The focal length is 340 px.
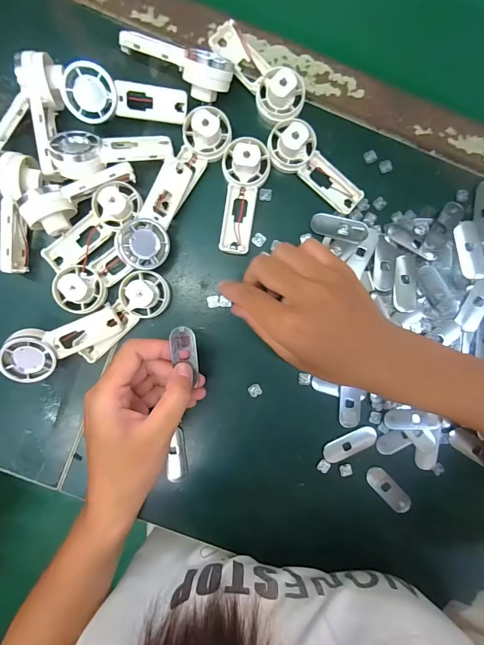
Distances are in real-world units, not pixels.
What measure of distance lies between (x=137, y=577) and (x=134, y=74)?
44.3cm

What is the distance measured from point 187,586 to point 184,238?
279mm

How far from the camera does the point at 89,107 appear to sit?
270mm

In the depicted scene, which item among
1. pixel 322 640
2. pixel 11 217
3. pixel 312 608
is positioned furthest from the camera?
pixel 11 217

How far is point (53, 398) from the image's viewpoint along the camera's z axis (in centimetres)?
30.4

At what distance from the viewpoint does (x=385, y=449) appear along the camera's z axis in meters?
0.313

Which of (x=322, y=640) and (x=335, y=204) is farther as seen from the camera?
(x=335, y=204)

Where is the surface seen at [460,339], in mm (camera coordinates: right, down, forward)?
(191, 15, 301)

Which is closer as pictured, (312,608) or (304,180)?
(312,608)

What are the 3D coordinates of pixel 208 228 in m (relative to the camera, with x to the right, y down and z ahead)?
(-0.029, -0.083, 0.303)

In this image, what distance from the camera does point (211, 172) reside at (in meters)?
0.297

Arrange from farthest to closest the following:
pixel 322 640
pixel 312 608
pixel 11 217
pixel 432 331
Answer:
1. pixel 432 331
2. pixel 11 217
3. pixel 312 608
4. pixel 322 640

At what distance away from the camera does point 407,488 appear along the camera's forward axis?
315 mm

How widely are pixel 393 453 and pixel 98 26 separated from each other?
45.3 centimetres

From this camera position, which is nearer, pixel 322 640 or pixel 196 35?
pixel 322 640

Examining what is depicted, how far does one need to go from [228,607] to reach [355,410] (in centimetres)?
17.6

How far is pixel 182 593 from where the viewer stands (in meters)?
0.259

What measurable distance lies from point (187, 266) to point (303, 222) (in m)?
0.110

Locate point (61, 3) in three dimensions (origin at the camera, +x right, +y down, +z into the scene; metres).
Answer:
(-0.152, -0.270, 0.291)

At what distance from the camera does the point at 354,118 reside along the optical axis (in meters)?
0.302

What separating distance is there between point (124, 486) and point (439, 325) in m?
0.282

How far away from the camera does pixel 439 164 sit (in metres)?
0.305

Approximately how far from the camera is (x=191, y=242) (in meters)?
0.303
